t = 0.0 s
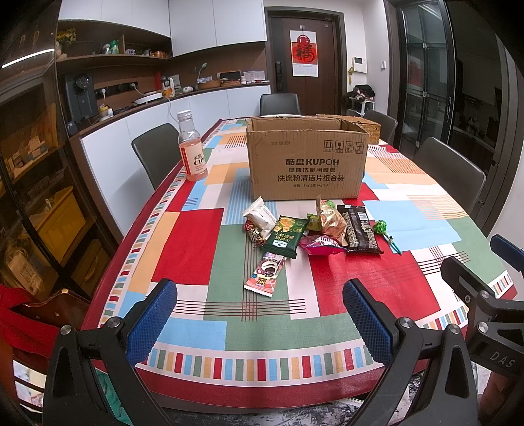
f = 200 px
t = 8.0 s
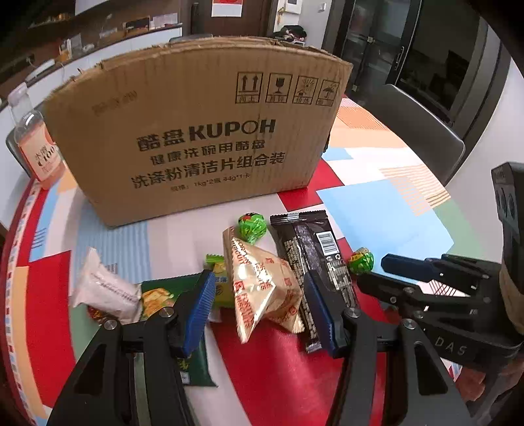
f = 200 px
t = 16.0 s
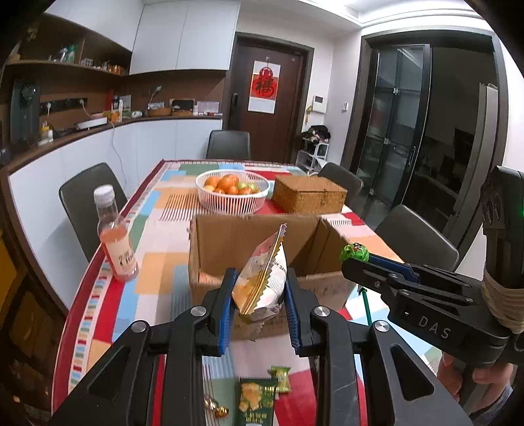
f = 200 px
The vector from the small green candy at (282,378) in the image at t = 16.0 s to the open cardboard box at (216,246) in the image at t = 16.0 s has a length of 0.244 m.
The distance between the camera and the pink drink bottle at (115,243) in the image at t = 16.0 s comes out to 0.293 m.
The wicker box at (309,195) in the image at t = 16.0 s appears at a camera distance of 0.646 m.
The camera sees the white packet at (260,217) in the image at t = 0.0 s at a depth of 0.329 m.
